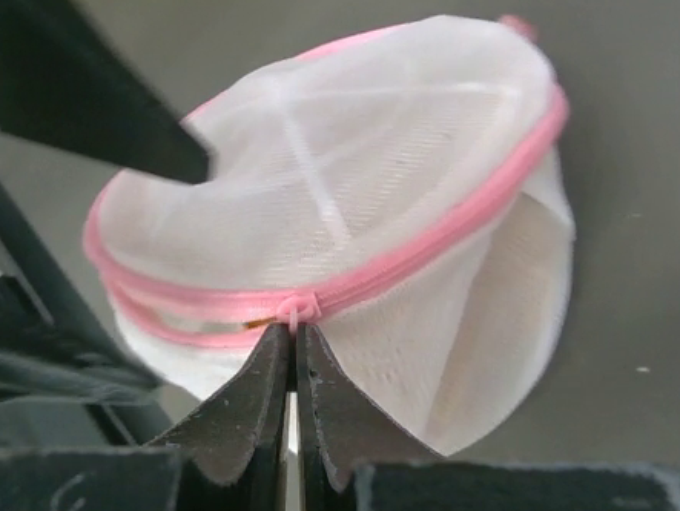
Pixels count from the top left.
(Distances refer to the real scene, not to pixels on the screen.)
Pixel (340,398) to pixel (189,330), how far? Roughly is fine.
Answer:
7 cm
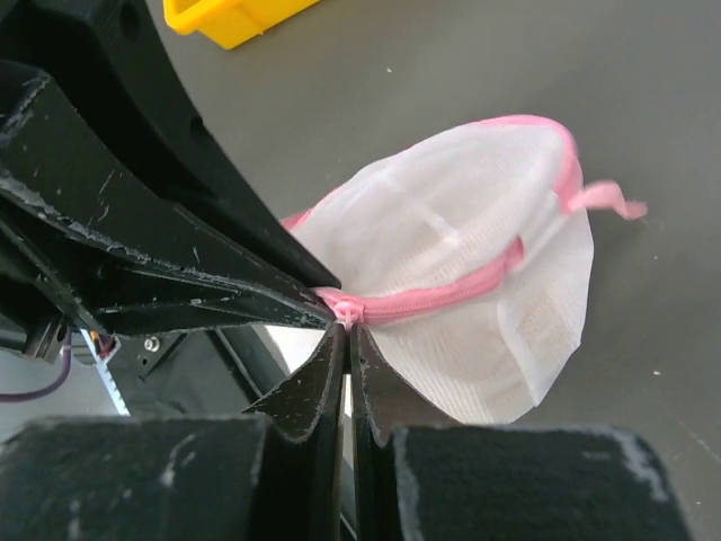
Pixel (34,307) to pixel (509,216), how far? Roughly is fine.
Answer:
15 cm
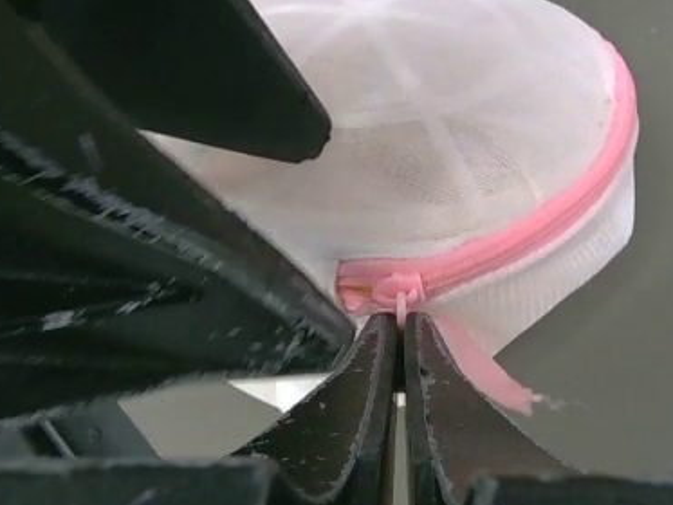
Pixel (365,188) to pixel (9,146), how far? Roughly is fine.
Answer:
9 cm
